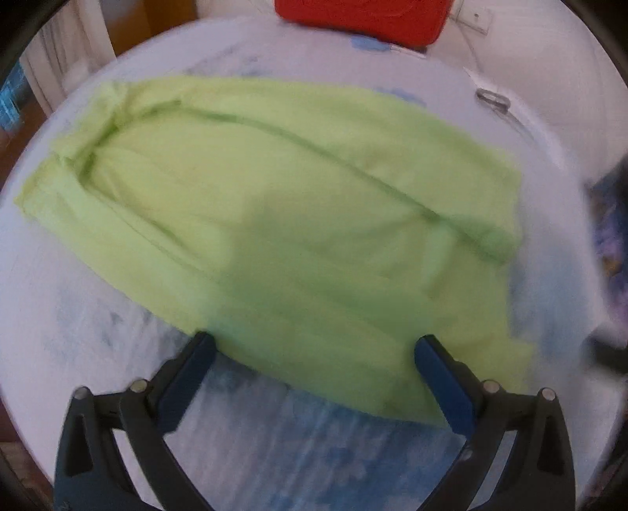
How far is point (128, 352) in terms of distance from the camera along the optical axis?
12.2 centimetres

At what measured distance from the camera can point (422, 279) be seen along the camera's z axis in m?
0.13

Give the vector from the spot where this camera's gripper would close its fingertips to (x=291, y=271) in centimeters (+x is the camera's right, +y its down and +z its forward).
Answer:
(-1.2, -3.3, 0.0)

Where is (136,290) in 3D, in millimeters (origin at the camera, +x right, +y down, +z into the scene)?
(-118, 16, 130)

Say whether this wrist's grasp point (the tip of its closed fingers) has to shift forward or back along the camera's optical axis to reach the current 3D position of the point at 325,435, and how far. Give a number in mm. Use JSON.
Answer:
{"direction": "back", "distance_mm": 22}

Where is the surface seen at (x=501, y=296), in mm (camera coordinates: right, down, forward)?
(137, 22, 138)

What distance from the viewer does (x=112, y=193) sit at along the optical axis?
14.7 cm

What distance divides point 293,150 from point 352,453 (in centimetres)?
19.7

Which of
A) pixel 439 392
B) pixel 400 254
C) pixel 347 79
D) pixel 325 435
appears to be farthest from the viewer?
pixel 347 79

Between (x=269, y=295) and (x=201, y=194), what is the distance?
0.09m

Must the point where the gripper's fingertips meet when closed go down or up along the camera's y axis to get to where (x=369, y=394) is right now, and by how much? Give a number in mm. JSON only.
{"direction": "down", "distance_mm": 33}

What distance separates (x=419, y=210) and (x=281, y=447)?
16.8 centimetres

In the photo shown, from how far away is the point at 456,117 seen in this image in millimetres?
220

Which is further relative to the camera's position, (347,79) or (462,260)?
(347,79)

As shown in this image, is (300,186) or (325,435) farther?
(300,186)

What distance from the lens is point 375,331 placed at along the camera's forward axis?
12.3 cm

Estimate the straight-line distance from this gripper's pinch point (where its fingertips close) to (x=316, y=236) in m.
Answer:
0.05

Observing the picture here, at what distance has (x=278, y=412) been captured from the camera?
0.11 metres

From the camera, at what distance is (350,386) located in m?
0.12

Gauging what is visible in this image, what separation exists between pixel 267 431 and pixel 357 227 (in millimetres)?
129

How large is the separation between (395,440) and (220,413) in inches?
3.97

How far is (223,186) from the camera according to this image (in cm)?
15.0

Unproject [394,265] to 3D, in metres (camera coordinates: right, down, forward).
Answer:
(0.047, -0.001, 0.136)

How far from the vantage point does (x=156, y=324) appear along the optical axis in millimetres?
127

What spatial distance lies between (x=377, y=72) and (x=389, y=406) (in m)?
0.38

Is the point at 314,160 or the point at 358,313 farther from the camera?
the point at 314,160

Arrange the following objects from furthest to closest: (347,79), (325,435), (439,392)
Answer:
(347,79)
(325,435)
(439,392)
